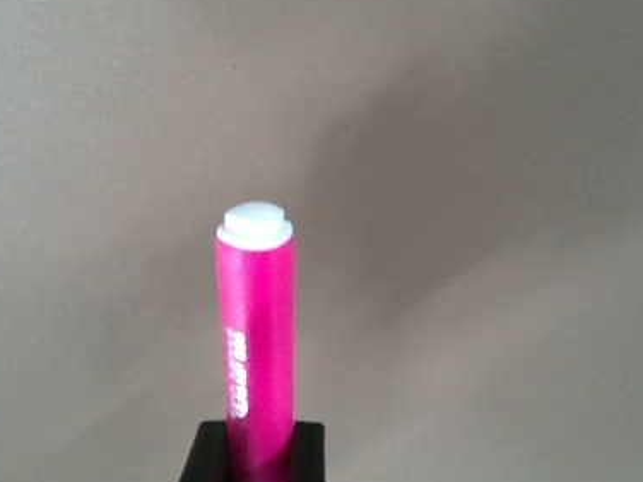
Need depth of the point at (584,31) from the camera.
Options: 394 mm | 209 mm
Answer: 209 mm
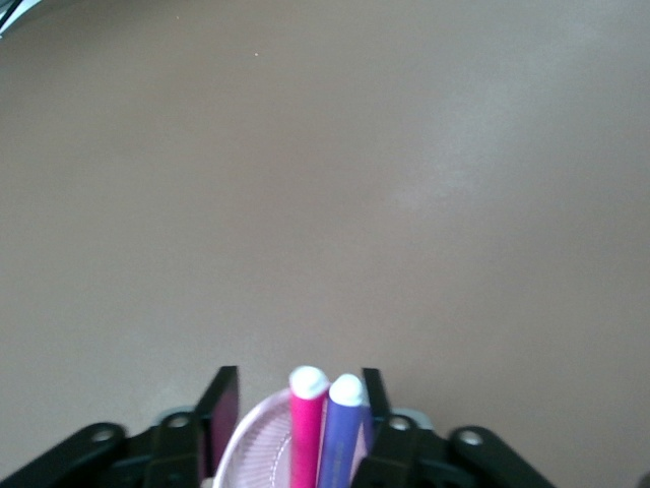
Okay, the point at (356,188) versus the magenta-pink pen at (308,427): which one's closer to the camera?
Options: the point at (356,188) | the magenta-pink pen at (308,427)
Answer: the magenta-pink pen at (308,427)
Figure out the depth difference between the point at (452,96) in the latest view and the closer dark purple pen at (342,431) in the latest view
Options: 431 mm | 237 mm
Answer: 237 mm
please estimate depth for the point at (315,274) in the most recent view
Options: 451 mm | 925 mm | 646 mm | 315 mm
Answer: 315 mm
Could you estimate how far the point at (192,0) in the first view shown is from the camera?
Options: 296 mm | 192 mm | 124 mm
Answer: 192 mm
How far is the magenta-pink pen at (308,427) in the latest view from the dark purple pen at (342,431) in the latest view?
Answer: 15 mm
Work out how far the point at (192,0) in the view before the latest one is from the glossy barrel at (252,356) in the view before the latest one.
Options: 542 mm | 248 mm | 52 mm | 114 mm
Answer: 114 mm
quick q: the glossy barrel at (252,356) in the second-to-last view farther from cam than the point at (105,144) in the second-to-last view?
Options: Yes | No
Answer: No
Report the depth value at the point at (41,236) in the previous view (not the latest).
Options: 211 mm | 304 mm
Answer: 211 mm
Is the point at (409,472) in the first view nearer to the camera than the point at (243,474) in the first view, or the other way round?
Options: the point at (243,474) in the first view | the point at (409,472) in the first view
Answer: the point at (243,474) in the first view
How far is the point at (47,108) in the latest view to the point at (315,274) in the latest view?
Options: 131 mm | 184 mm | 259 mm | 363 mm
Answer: 363 mm
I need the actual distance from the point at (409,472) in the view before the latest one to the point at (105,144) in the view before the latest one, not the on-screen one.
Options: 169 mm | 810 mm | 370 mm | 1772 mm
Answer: 169 mm
